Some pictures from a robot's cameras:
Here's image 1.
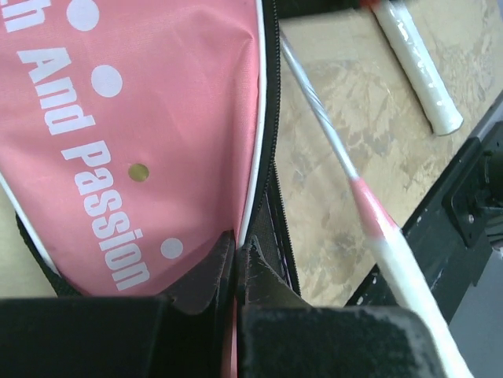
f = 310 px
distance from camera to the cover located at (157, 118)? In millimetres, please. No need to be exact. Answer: 138 mm
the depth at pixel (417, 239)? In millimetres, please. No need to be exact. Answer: 305 mm
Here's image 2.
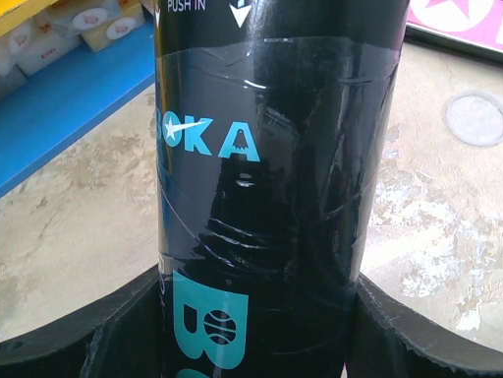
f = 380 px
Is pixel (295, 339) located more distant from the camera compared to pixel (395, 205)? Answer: nope
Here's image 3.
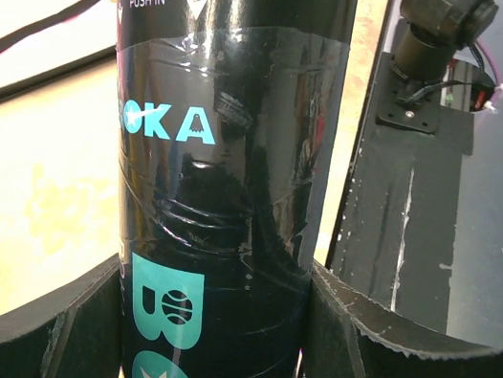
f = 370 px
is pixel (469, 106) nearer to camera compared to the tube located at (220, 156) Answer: nope
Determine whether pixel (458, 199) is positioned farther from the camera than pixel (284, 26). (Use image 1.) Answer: yep
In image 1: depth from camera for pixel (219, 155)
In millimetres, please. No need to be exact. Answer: 136 mm
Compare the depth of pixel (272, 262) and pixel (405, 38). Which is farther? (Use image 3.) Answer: pixel (405, 38)
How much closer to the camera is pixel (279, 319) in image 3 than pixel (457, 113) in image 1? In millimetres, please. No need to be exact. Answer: 219 mm
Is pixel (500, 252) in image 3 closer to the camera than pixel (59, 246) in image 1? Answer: nope
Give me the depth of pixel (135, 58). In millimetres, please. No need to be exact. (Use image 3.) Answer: 84 mm
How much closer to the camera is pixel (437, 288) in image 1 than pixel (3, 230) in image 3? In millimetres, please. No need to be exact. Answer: 61 mm
